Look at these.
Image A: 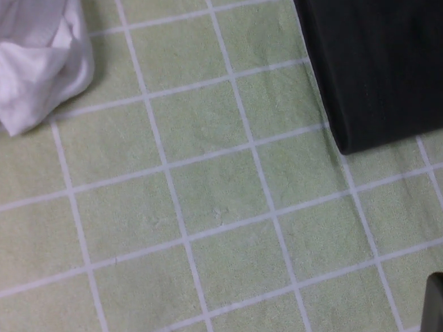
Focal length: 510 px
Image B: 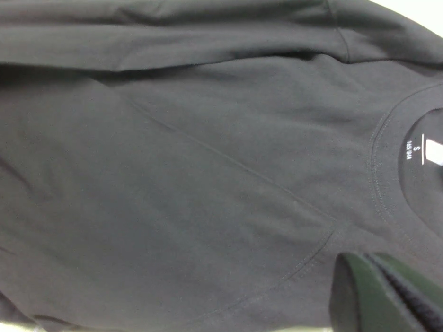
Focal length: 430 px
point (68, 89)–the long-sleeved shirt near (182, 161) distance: 123mm.
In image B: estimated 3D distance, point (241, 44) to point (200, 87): 65mm.
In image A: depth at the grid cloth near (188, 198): 273mm.
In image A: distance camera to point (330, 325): 264mm.
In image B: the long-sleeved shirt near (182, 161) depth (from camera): 359mm.
